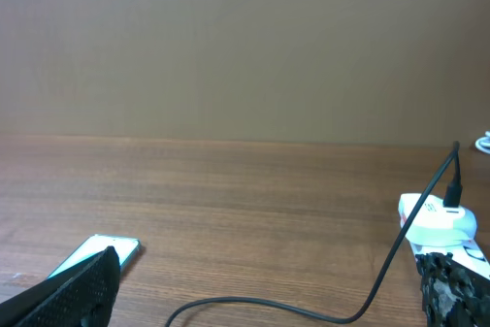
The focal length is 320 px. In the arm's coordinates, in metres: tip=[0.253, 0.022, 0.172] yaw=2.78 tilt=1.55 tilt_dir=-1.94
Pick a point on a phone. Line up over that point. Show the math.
Phone: at (126, 245)
Where the gripper would land: below the image
Gap right in the image ≈ -0.168 m
Gap up in the image ≈ 0.206 m
Image right, in the arm's axes = (cos(yaw), sin(yaw)) = (cos(2.78), sin(2.78)) = (-0.935, 0.354)
Image up, in the arm's axes = (-sin(yaw), cos(yaw)) = (-0.354, -0.935)
Move = gap right · image right + gap up · image up = -0.168 · (-0.935, 0.354) + 0.206 · (-0.354, -0.935) = (0.084, -0.252) m
New position = tip + move = (0.253, 0.022) + (0.084, -0.252) = (0.337, -0.230) m
Length of the move = √(0.084² + (-0.252)²) = 0.266 m
Lined up already (within 0.02 m)? 0.266 ≥ 0.02, so no
